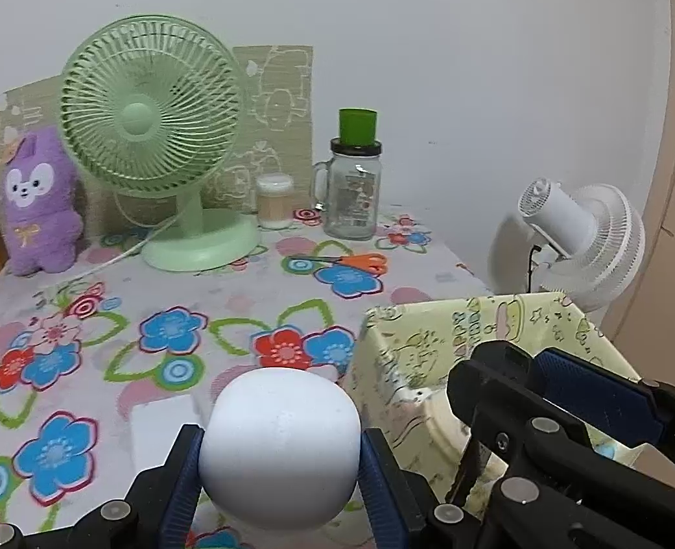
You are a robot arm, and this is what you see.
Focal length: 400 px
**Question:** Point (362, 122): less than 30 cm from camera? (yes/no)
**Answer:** no

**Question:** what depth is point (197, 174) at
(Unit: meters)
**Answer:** 0.424 m

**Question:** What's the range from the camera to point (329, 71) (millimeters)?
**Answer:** 595 mm

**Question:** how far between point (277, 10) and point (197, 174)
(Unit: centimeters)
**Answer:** 32.4 cm

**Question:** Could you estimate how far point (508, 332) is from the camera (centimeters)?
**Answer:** 31.2 cm

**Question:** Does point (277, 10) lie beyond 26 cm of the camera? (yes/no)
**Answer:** yes

